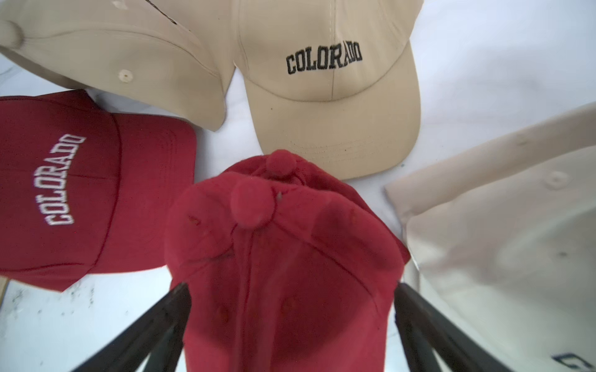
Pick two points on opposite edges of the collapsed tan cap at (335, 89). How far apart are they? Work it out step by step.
Real size ~ 17.5 cm
Edges: (246, 89), (418, 89)
Apparent size = 418 - 246 = 172 px
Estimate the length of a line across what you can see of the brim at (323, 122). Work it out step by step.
Real size ~ 16.3 cm
Edges: (258, 138), (419, 101)
Apparent size = sqrt((419 - 258)**2 + (138 - 101)**2) = 165 px
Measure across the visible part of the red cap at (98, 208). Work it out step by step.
Real size ~ 16.6 cm
Edges: (98, 106), (98, 272)
Apparent size = 272 - 106 = 166 px
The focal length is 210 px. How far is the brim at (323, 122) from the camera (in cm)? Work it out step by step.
Distance = focal length * real size / apparent size = 210 * 16.3 / 165 = 20.7 cm
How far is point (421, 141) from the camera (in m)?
0.20
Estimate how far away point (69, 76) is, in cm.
15.0
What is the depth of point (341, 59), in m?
0.17
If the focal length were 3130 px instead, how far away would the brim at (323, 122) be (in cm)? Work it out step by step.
Distance = focal length * real size / apparent size = 3130 * 16.3 / 165 = 309.2 cm
